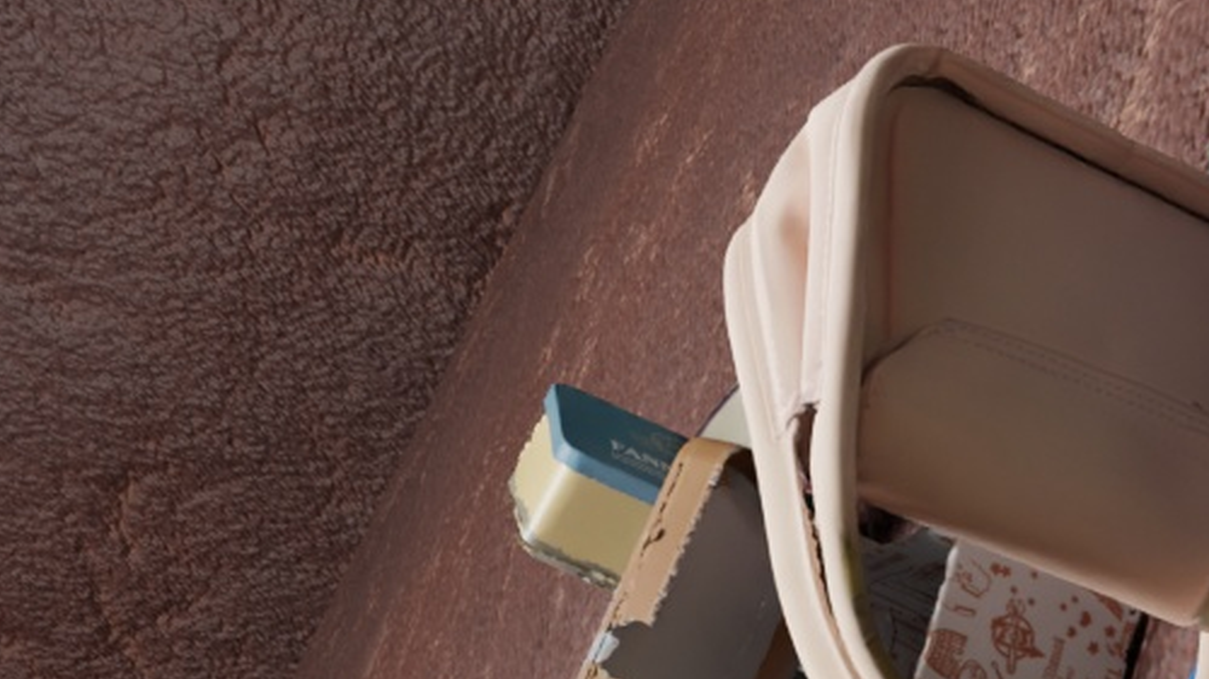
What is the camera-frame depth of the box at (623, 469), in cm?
103.5
